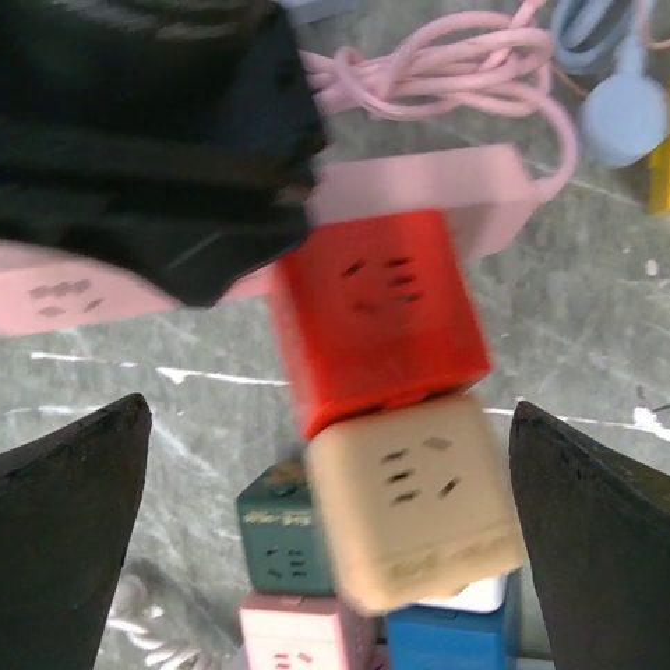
Which sideways direction, as seen in the image, moves the gripper toward the pink socket strip at pixel (32,289)? left
Does pushing the gripper 10 cm ahead make its fingertips overshoot the pink socket strip at pixel (32,289)? Answer yes or no. yes
